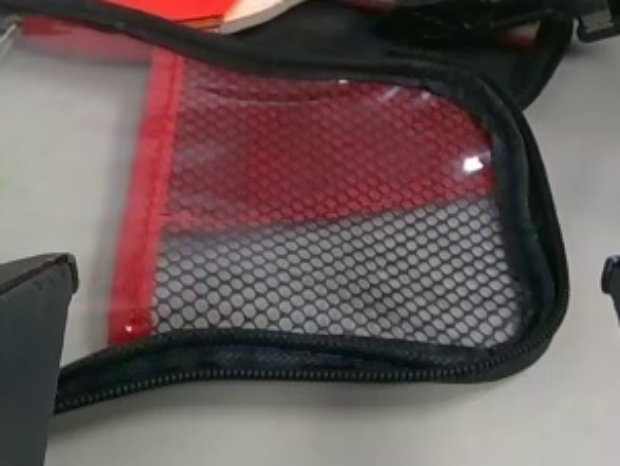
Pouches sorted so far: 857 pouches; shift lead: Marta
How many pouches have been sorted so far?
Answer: 857 pouches
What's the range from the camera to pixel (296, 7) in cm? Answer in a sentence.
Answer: The estimated depth of pixel (296, 7) from the camera is 30.4 cm.
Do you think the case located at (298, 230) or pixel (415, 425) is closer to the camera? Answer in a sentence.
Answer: Looking at the case located at (298, 230) and pixel (415, 425), what sits nearer the lens is pixel (415, 425).
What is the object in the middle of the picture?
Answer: A zippered mesh pouch
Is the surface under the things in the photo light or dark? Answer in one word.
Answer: Light
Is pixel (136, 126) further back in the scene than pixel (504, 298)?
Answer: yes
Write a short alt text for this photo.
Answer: A clear and mesh pouch with black zipper edging and a red strip lies on a pale surface.
